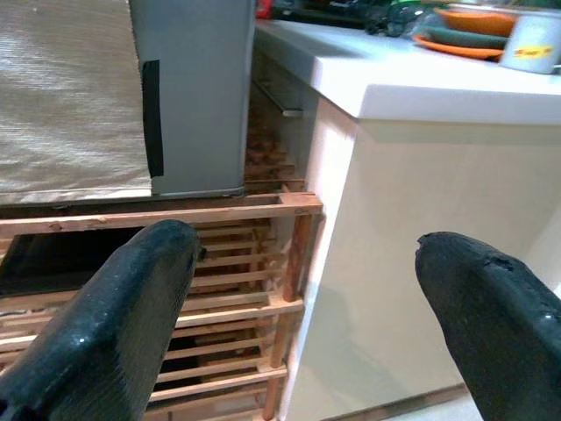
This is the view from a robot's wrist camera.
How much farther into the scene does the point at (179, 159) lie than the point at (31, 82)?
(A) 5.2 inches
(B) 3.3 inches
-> (B)
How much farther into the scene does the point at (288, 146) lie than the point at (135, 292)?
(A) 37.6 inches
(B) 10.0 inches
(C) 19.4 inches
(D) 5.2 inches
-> (C)
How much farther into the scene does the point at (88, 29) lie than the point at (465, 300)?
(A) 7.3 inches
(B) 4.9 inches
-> (A)
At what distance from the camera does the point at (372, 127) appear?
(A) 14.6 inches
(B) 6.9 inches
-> (A)
